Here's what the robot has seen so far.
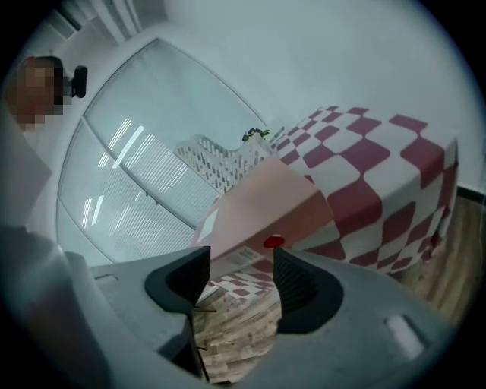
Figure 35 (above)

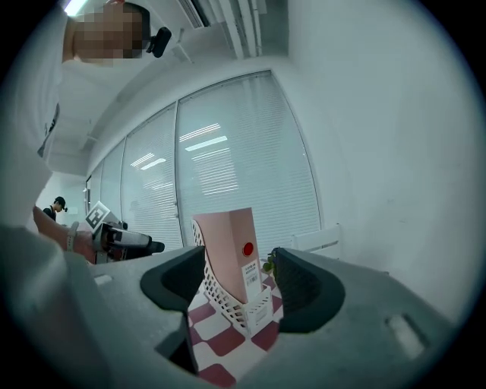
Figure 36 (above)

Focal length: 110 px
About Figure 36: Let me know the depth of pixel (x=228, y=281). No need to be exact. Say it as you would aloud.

Twenty-two centimetres

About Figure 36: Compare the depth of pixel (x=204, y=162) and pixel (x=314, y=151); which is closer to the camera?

Pixel (x=314, y=151)

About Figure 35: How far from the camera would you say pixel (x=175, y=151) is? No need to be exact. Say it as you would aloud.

Thirty-nine centimetres

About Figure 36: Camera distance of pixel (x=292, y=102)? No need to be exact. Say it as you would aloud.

Seventy-four centimetres

